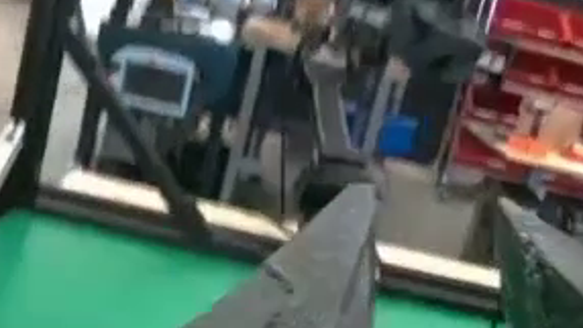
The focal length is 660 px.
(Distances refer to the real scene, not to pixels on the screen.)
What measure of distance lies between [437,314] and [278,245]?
207 mm

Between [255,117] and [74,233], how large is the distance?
86.11 inches

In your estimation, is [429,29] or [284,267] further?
[429,29]

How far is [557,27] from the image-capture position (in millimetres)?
3858

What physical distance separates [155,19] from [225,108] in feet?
1.54

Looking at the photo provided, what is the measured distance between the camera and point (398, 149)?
3.77m

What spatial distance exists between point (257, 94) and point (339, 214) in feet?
9.02

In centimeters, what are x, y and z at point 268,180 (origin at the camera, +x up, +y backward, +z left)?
(-6.9, -309.9, 9.8)

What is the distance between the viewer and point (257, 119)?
298.0 centimetres

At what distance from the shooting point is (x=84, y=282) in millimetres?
662

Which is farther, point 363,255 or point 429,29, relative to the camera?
point 429,29

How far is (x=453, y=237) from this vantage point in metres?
3.47

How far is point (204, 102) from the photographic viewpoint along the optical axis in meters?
2.74

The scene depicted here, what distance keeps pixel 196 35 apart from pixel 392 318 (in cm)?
211.1

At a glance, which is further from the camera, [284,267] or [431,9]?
[431,9]

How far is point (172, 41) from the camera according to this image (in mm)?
2634

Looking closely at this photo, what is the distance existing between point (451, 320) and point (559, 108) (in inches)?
102.15

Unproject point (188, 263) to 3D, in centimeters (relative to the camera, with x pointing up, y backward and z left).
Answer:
(-10.7, -75.0, 10.9)

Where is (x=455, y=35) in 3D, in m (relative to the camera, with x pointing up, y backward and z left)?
(0.115, -0.571, -0.147)

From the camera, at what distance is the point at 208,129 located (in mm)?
3132

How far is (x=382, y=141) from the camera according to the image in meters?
3.75
